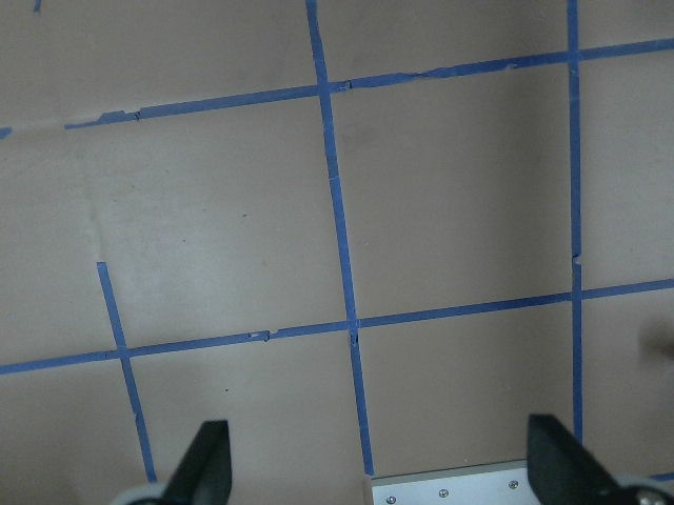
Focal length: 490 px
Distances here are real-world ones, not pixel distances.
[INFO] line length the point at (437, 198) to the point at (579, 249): 16.0 centimeters
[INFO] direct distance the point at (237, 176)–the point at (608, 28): 38.1 centimeters
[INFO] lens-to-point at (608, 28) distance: 46.0 centimeters
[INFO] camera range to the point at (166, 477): 56.5 centimeters
